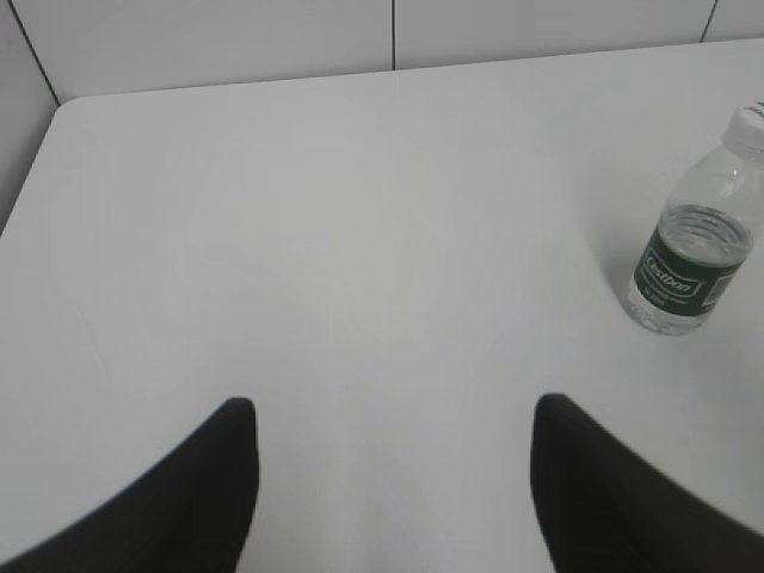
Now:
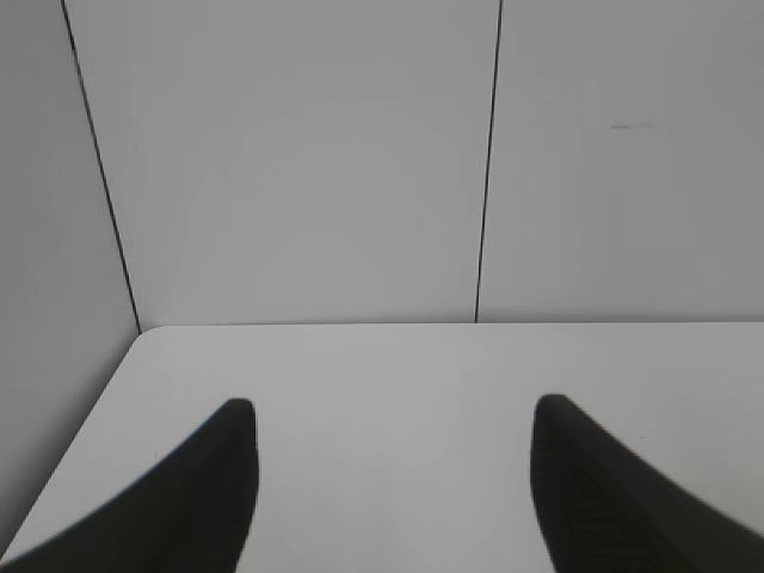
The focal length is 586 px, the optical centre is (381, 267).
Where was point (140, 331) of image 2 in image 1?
[57, 102]
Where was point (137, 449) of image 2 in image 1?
[80, 200]
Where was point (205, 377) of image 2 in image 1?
[134, 137]
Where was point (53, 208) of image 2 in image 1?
out of view
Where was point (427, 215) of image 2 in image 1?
out of view
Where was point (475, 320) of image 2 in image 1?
[393, 66]
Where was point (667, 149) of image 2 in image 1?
out of view
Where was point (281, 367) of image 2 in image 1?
[206, 123]
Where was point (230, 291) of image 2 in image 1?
[143, 52]
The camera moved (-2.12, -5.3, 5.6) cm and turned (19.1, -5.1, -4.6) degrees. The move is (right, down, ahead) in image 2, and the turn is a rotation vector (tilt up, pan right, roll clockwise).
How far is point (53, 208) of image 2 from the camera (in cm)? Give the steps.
Same point in image 1: out of view, so can't triangulate
Depth: about 52.6 cm
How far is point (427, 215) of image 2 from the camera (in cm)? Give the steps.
Same point in image 1: out of view, so can't triangulate
Depth: about 63.2 cm
